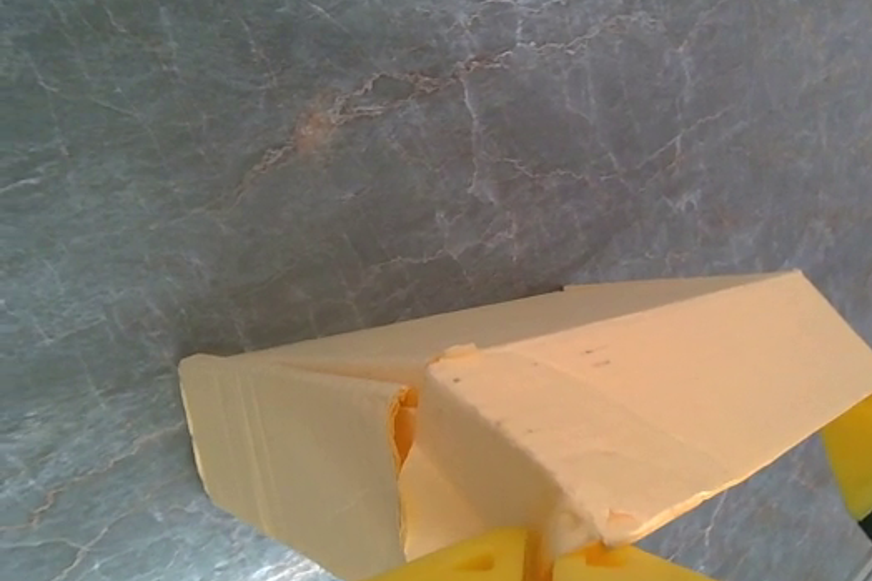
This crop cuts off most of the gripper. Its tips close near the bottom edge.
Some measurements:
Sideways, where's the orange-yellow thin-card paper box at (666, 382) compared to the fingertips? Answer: From here, 0.025 meters right.
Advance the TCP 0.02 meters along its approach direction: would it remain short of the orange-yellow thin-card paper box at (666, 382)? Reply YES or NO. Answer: YES
